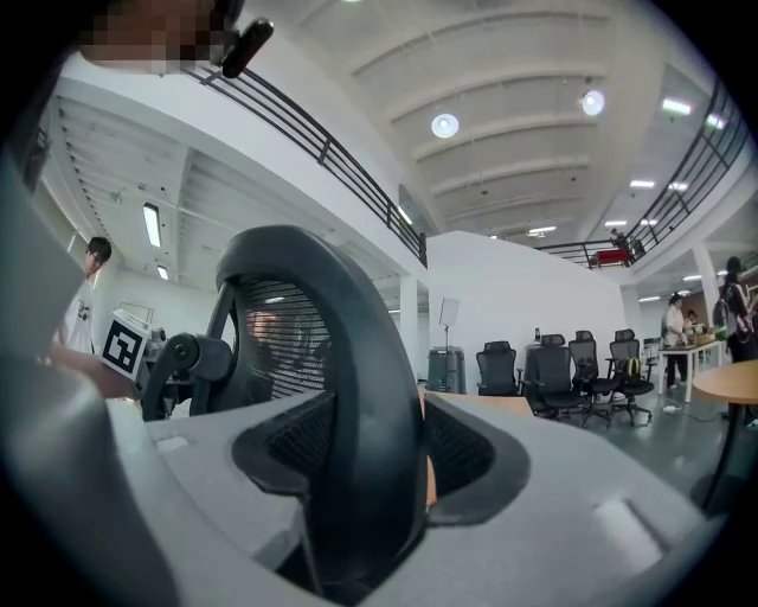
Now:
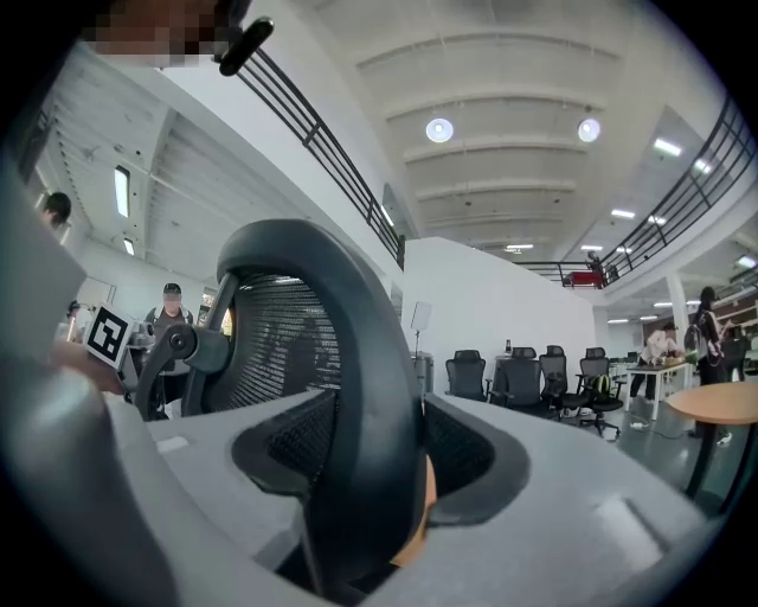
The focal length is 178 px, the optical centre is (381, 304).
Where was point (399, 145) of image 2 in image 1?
[407, 144]
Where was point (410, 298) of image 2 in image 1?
[436, 294]
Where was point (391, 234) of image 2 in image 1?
[411, 233]
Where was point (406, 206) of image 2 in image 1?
[423, 203]
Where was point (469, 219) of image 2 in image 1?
[487, 208]
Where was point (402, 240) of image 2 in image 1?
[422, 237]
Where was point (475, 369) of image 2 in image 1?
[506, 359]
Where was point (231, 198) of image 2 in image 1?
[258, 220]
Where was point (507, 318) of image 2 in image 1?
[535, 306]
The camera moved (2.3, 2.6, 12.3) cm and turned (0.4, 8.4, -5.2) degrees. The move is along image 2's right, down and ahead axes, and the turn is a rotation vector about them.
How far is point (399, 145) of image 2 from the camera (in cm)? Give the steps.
Match in image 1: (407, 144)
Lens distortion: too large to triangulate
Depth ≈ 391.6 cm
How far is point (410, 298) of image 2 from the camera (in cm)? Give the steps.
Match in image 1: (436, 294)
Lens distortion: small
Corrected for the turn = (436, 294) rotated by (-0.4, -8.4, 5.2) degrees = (409, 299)
Parallax in x = 409 - 410 = -1 px, too small to triangulate
Depth ≈ 380.9 cm
